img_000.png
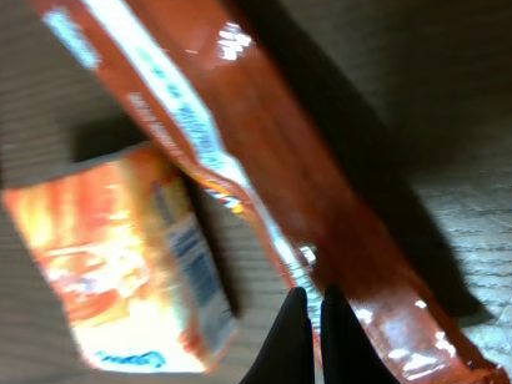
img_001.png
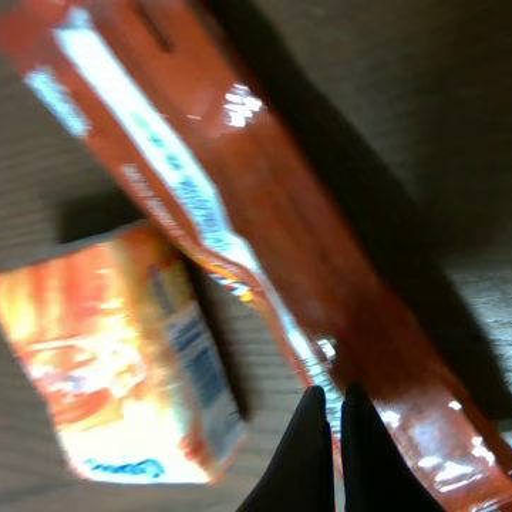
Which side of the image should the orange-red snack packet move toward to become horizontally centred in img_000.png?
right
